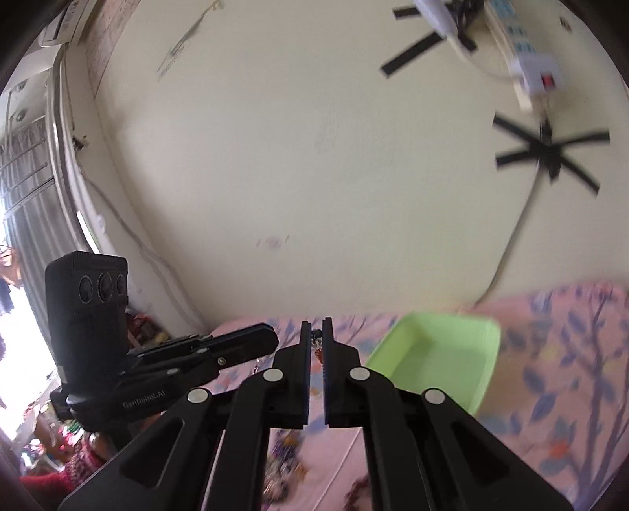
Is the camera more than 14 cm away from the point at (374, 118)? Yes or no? Yes.
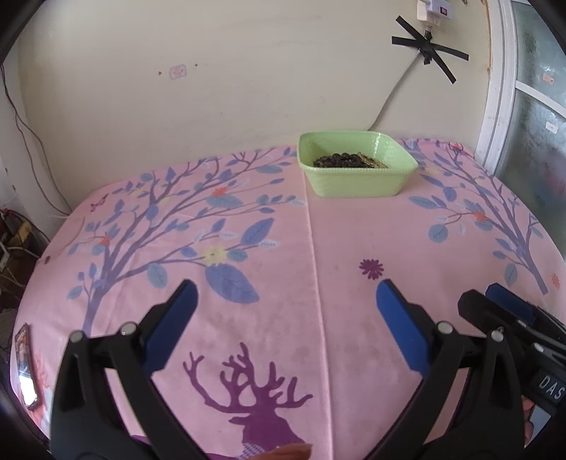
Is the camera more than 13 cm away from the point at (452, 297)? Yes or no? Yes.
